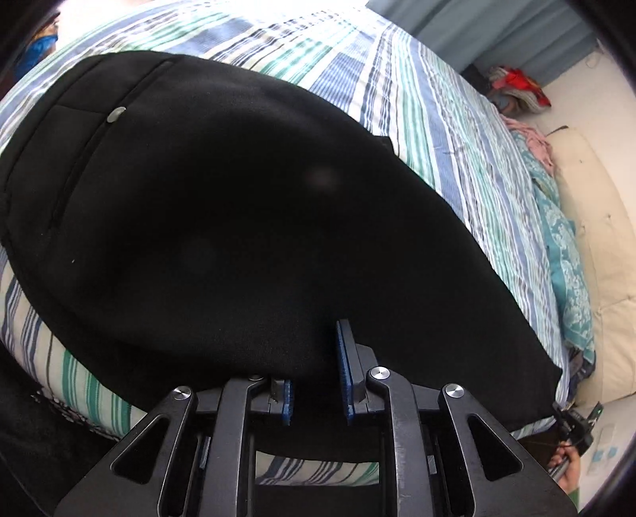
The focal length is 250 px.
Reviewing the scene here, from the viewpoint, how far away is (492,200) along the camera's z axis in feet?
1.387

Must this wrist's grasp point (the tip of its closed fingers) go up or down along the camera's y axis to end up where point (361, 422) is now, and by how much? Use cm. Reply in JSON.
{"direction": "down", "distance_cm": 2.1}

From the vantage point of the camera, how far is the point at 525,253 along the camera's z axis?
45.2 cm

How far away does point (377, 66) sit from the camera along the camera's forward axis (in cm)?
38.0

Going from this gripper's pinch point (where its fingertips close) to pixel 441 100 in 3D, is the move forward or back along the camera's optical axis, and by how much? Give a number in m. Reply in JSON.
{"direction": "forward", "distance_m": 0.392}

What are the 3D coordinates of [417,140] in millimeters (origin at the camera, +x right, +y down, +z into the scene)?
(156, -184, 315)

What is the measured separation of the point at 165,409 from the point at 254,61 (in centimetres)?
35.5

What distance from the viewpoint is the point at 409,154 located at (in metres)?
0.282

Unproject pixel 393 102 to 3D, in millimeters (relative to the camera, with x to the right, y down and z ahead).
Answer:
(131, -267, 331)

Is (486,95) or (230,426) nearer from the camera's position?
(230,426)

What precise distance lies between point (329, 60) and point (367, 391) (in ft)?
1.444

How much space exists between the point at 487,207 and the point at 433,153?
0.562 ft

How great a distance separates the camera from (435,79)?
603 mm

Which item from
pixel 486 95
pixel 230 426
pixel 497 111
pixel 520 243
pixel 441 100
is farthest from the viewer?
pixel 486 95

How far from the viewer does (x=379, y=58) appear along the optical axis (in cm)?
42.2

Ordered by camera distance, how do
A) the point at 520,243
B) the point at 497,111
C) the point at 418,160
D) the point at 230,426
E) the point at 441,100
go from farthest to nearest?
1. the point at 497,111
2. the point at 441,100
3. the point at 520,243
4. the point at 418,160
5. the point at 230,426

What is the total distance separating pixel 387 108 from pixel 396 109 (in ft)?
0.094

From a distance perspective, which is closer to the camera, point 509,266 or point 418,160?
point 418,160

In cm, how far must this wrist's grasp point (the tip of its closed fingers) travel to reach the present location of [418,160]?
27.4

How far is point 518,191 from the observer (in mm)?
621

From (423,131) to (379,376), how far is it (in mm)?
403

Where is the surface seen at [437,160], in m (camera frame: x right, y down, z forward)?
(0.192, -0.160, 0.326)

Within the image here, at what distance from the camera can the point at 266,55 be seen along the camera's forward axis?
0.244 m

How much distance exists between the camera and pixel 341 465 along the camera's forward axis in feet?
0.457

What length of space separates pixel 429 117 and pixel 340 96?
0.811 feet

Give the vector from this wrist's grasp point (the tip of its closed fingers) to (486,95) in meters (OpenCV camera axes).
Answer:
(1.538, -1.531, 1.263)

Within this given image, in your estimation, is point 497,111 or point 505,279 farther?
point 497,111
